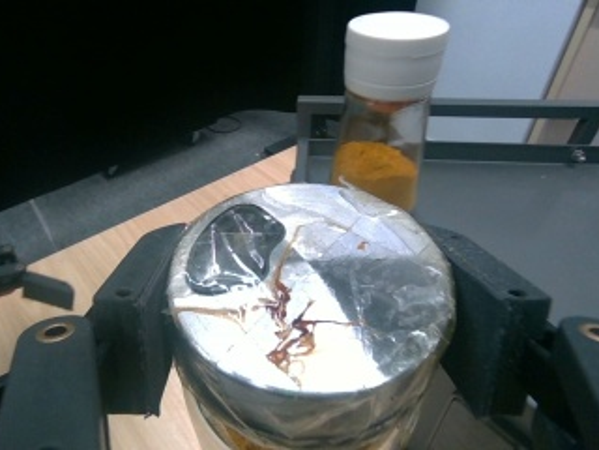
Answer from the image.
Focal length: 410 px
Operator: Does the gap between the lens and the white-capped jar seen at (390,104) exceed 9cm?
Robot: Yes
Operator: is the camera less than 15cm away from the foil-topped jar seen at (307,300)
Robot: Yes
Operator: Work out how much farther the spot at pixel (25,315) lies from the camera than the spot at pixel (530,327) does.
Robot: About 28.5cm
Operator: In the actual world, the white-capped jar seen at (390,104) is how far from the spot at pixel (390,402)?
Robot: About 18.6cm
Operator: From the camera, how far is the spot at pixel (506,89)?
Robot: About 158.8cm
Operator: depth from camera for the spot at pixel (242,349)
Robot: About 6.5cm
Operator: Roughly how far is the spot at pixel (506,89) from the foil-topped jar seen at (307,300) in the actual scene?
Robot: About 177.6cm
